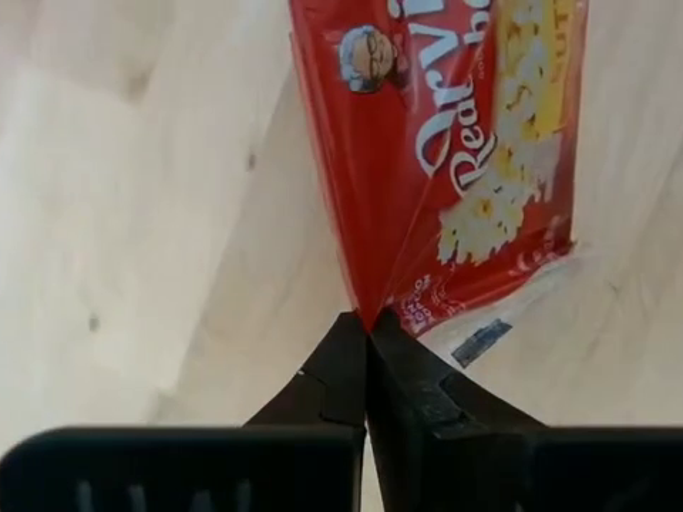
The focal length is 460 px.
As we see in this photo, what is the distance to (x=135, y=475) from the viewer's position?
0.034 m

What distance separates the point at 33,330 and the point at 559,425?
20.0 centimetres

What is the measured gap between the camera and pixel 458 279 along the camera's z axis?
0.115m

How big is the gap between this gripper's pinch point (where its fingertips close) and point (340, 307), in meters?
0.057

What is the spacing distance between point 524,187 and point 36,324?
0.171 metres

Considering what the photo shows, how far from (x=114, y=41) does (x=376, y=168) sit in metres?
0.129

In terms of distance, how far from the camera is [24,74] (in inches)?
6.35

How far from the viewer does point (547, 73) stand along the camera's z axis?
11.2 centimetres

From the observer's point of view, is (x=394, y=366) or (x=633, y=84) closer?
(x=394, y=366)

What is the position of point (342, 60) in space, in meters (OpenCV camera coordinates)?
(0.000, -0.035, 0.082)

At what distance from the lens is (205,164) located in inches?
6.46

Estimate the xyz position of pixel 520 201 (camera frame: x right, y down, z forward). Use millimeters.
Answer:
(46, -14, 120)

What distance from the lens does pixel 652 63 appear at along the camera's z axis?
16.7 centimetres

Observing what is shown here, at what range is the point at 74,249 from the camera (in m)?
0.164

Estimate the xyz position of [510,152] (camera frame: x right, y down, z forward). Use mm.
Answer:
(40, -25, 112)

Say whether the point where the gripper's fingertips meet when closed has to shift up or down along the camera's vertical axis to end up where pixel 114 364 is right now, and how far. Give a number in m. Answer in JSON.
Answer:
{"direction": "down", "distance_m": 0.020}

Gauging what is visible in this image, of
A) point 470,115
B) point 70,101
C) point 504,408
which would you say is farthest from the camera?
point 70,101

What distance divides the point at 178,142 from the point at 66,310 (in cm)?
7.4

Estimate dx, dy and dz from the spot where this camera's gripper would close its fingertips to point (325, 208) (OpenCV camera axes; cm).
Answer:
(-1.1, -3.7, 5.6)

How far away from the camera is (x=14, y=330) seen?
6.45 inches

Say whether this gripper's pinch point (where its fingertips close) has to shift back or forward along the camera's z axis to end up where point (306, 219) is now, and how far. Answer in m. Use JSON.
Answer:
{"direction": "forward", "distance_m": 0.056}

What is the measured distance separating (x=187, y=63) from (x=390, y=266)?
0.117 m

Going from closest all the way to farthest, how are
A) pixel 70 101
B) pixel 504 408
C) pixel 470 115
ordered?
pixel 504 408, pixel 470 115, pixel 70 101

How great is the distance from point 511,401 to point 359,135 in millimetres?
127

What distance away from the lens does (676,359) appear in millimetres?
171

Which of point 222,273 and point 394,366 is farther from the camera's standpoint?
point 222,273
